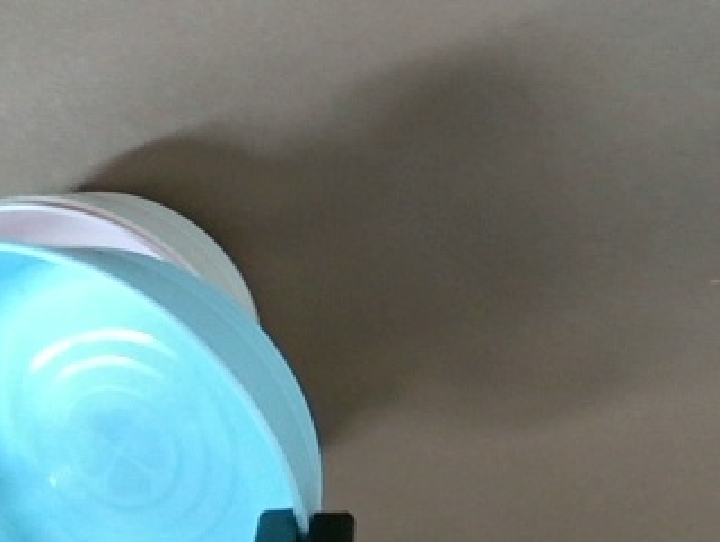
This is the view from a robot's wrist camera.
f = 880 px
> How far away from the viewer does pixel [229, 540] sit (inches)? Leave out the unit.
8.2
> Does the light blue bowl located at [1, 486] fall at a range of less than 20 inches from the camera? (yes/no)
Yes.
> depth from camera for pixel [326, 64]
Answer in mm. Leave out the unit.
255
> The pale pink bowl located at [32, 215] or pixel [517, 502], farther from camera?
pixel [517, 502]
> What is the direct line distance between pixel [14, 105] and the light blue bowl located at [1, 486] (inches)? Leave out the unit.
5.0
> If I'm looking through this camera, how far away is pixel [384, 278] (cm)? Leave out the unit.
27.5
